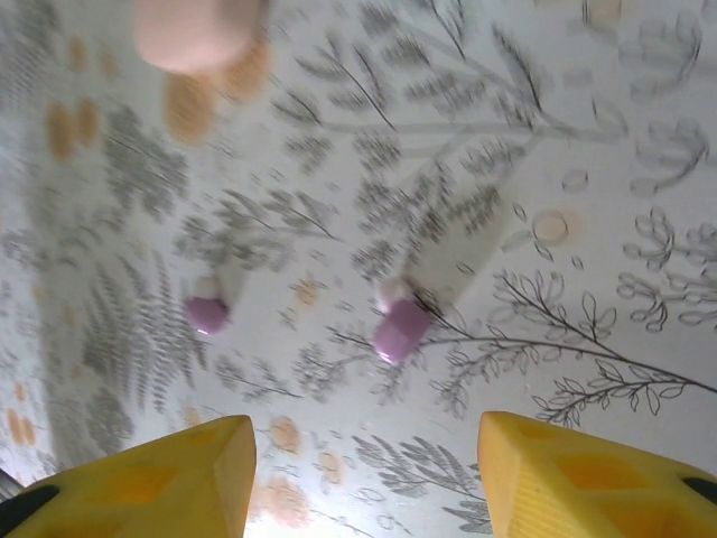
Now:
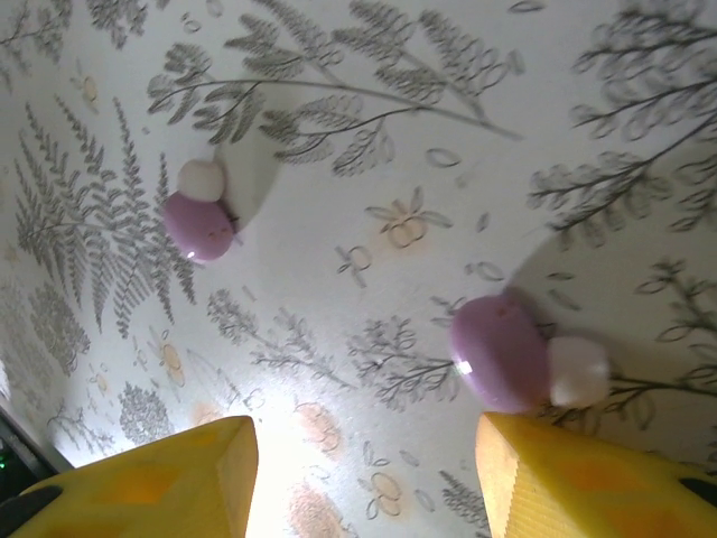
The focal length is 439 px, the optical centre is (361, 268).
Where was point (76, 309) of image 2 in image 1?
[124, 402]
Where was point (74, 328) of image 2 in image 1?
[122, 419]
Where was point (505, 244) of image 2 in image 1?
[349, 290]
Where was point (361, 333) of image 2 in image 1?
[298, 359]
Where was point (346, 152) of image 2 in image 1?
[276, 259]
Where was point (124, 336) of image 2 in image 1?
[160, 412]
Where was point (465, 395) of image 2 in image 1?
[355, 378]
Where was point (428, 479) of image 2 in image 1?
[347, 445]
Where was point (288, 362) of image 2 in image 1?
[263, 392]
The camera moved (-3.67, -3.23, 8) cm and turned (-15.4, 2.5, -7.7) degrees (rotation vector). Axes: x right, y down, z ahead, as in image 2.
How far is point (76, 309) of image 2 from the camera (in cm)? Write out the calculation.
Match in image 1: (124, 402)
Lens distortion: small
With the camera's turn undone = (124, 402) rotated by (15.4, -2.5, 7.7) degrees = (100, 249)
Disparity in y = 249 - 309 = -60 px
Pixels from centre = 249 - 268 = -19 px
Depth = (focal length * move down - pixels from centre * move ahead) / disparity = (439 * (-3.23) - (-19) * 8) / (-60) = (-1417.97 - (-152)) / (-60) = -1265.97 / (-60) = 21.1 cm
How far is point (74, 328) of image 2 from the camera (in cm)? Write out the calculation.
Match in image 1: (122, 419)
Lens distortion: small
With the camera's turn undone = (122, 419) rotated by (15.4, -2.5, 7.7) degrees = (98, 265)
Disparity in y = 265 - 328 = -63 px
Pixels from centre = 265 - 268 = -3 px
Depth = (focal length * move down - pixels from centre * move ahead) / disparity = (439 * (-3.23) - (-3) * 8) / (-63) = (-1417.97 - (-24)) / (-63) = -1393.97 / (-63) = 22.1 cm
